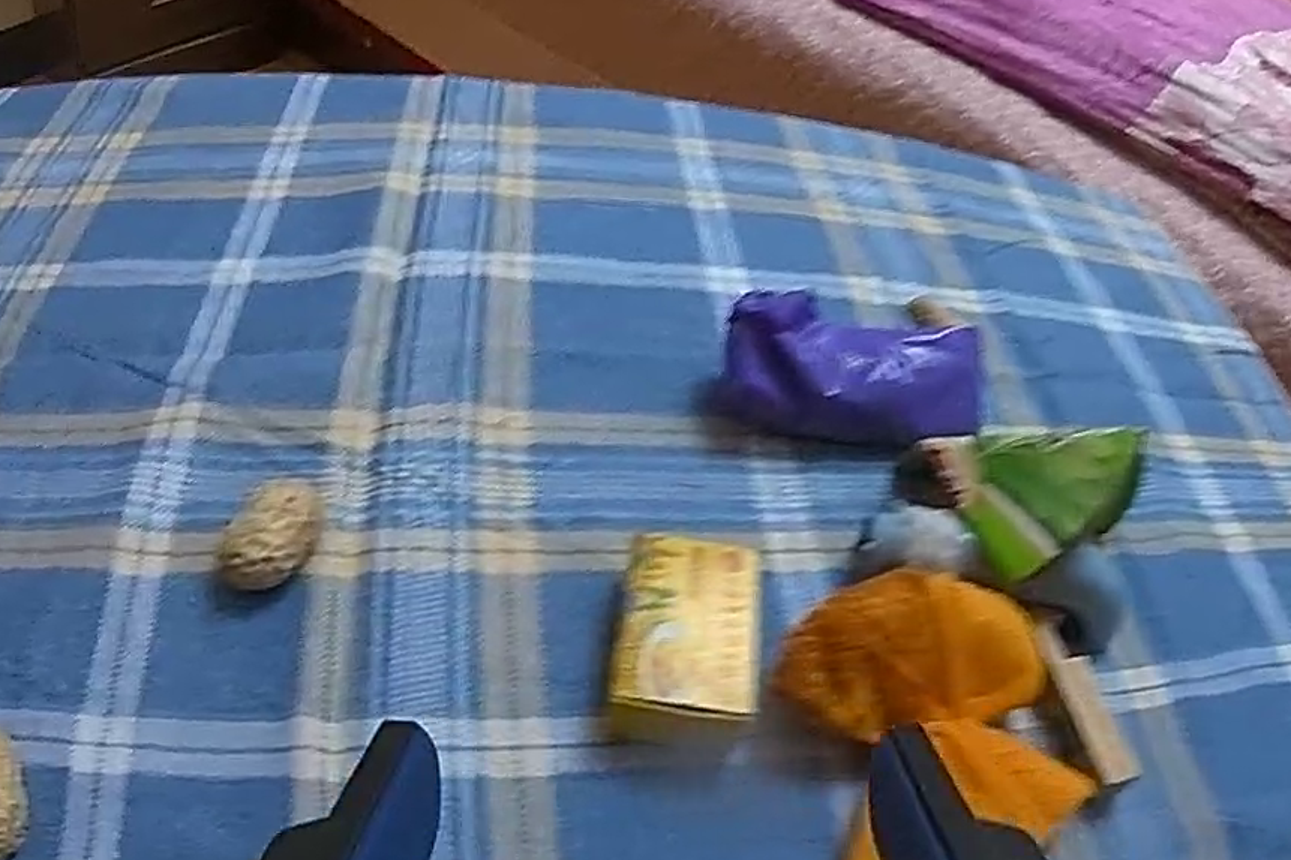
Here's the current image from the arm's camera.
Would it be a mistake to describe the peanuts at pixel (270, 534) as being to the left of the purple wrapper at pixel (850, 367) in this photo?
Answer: no
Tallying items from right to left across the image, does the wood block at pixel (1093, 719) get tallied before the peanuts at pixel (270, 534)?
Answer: yes
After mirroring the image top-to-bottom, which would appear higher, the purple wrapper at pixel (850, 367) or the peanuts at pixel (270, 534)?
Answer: the peanuts
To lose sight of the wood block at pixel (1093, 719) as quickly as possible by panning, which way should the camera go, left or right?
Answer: left
